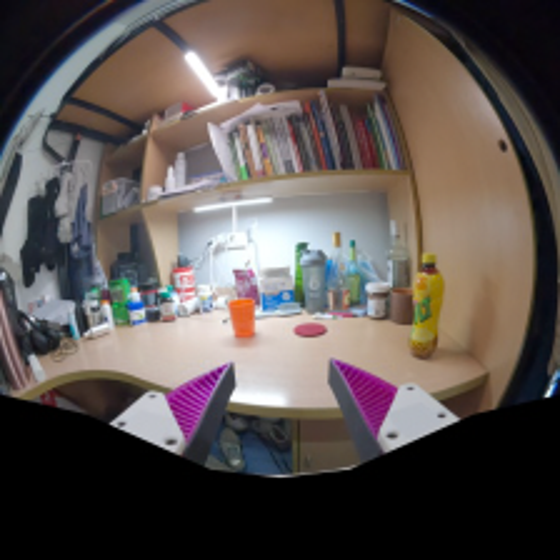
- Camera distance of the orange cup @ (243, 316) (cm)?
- 57.3 centimetres.
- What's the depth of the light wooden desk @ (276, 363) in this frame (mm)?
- 427 millimetres or so.
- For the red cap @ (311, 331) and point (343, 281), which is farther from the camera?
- Point (343, 281) is further away.
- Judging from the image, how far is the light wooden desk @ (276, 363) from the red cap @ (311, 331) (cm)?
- Best guess: 19.1 centimetres.
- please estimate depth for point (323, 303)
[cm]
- Looks like 75.7 centimetres.
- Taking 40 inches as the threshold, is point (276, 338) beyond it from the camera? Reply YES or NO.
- NO
